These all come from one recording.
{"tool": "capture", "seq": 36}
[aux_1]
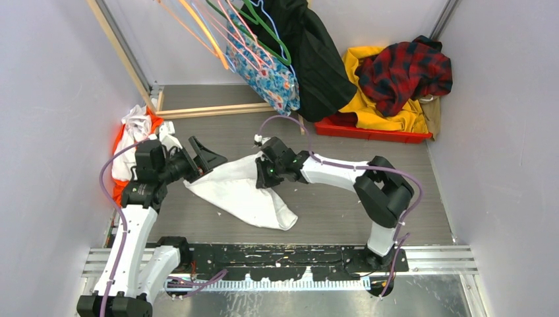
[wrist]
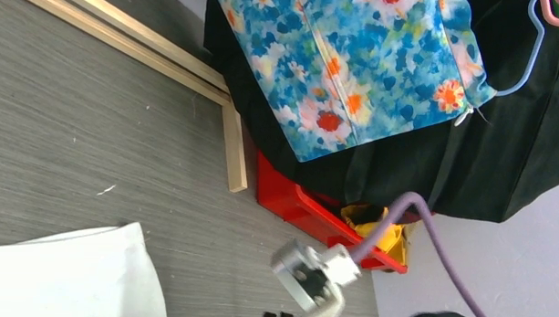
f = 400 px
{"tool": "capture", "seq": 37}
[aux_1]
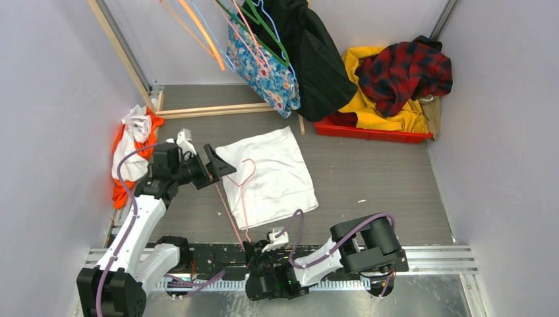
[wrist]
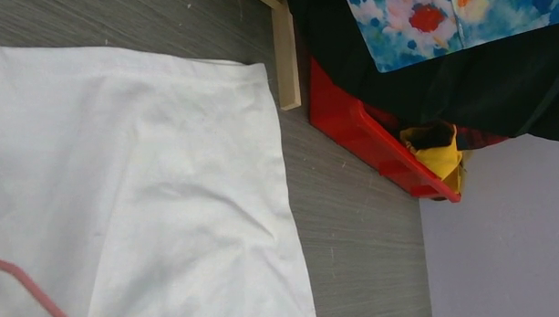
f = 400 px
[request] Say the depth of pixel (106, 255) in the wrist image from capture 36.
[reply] 12.3 in
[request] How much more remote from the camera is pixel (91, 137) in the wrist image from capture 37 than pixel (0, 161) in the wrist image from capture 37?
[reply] 1.5 in
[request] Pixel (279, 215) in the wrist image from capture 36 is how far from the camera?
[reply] 21.4 in
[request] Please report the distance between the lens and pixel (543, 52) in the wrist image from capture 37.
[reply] 13.5 in
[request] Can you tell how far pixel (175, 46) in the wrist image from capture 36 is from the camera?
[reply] 15.1 in
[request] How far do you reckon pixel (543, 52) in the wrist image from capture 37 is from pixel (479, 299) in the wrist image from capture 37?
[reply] 23.5 in
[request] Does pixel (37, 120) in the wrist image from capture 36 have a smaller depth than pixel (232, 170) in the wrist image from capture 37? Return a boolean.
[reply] true
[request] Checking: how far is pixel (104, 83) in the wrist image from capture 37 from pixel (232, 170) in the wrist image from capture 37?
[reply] 5.6 in
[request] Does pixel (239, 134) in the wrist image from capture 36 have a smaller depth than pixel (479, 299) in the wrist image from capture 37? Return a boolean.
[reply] true
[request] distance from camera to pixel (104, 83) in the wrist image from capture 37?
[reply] 9.6 in
